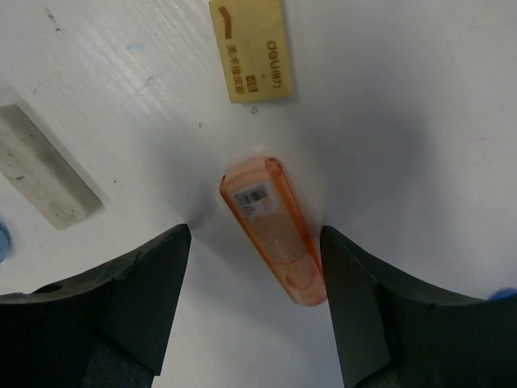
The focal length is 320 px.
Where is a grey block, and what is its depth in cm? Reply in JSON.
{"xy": [44, 186], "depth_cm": 13.3}
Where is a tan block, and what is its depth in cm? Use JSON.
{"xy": [249, 52], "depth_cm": 10.1}
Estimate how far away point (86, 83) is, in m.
0.120
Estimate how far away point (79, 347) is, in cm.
6.4
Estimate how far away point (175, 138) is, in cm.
13.0
